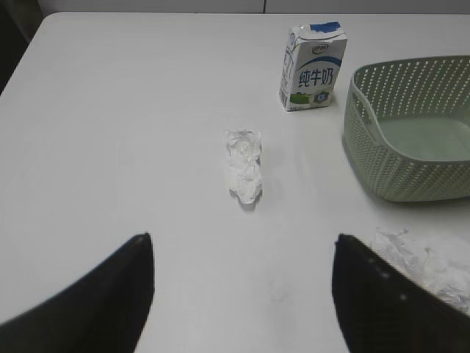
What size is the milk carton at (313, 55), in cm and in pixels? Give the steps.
Physical size ≈ 10.9 cm
Edges: (302, 110), (320, 23)
Apparent size = √((320 - 302)² + (110 - 23)²) = 89 px
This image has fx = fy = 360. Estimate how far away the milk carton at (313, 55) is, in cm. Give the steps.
Depth = focal length · physical size / apparent size = 360 · 10.9 / 89 = 44.1 cm
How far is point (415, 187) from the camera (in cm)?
35.3
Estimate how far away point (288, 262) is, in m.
0.351
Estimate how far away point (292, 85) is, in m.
0.459
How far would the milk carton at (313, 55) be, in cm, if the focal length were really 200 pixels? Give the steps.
Depth = focal length · physical size / apparent size = 200 · 10.9 / 89 = 24.5 cm
